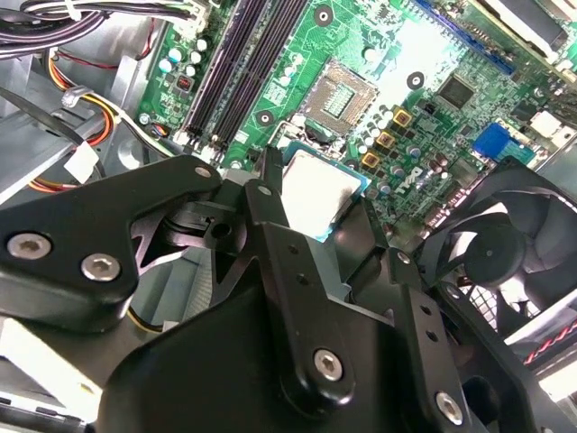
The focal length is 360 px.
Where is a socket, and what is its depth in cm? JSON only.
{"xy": [338, 93], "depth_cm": 24.2}
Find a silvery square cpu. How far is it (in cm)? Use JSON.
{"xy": [320, 191], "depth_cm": 15.2}
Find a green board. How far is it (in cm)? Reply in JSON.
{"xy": [379, 54], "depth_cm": 23.1}
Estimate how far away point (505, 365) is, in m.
0.094
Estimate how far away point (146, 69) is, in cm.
24.1
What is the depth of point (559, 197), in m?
0.181
